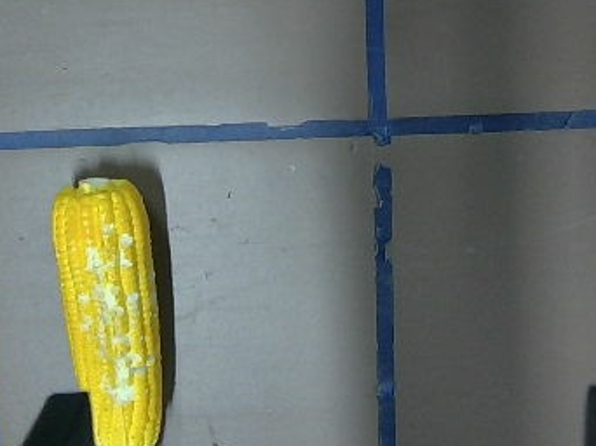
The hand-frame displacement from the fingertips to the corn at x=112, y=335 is 9 cm to the left, 8 cm down and 25 cm forward.
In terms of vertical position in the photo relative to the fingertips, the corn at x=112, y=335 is further up.
